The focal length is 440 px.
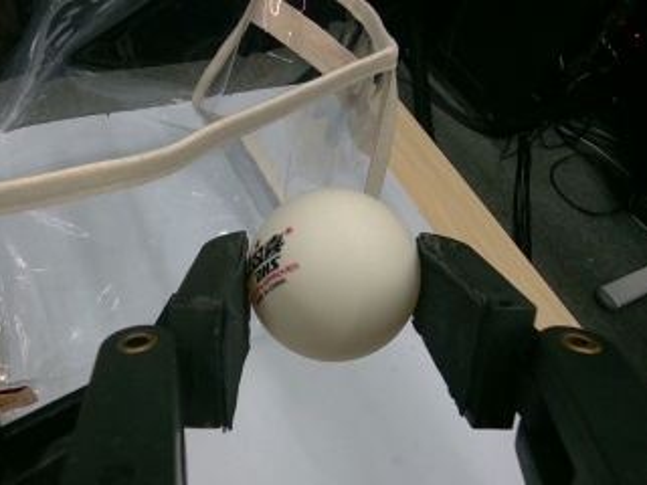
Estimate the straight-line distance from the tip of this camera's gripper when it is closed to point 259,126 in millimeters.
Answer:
75

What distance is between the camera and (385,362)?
1.121 feet

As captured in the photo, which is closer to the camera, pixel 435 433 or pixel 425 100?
pixel 435 433

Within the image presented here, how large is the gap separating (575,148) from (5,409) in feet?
6.011

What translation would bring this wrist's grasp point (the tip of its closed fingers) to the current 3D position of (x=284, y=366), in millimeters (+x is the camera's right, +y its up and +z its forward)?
(-31, -85, 208)

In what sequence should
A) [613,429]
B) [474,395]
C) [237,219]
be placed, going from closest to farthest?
[613,429], [474,395], [237,219]

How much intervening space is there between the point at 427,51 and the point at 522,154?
0.476m

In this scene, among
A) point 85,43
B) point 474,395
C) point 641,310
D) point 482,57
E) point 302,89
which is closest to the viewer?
point 474,395

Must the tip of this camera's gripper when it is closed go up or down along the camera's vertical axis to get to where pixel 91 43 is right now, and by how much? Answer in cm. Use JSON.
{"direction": "up", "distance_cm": 15.1}

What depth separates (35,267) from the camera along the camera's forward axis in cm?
31.6

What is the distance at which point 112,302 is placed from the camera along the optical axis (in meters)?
0.316

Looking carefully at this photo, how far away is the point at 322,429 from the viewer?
30.3 centimetres

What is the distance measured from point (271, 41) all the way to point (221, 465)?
33.3cm

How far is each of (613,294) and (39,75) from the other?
1407mm

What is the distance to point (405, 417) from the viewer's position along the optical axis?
1.057 feet

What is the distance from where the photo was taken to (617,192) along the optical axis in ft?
5.097

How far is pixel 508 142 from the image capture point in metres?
1.578

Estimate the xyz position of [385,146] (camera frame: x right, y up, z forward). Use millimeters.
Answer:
(34, 53, 245)

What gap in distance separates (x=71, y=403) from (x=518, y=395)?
70 mm

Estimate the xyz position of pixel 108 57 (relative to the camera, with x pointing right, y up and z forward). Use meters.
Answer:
(-0.166, 0.142, 0.326)

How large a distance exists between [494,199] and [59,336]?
133.8 centimetres

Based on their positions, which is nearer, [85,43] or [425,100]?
[85,43]

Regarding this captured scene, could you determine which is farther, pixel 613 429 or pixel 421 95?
pixel 421 95

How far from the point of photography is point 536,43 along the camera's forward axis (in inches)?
52.35

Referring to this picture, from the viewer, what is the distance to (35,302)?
30.3cm

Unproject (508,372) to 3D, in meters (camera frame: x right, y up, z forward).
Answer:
(0.030, -0.021, 0.074)

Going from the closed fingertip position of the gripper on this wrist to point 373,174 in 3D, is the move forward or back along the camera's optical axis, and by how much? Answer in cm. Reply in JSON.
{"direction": "forward", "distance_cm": 14.5}
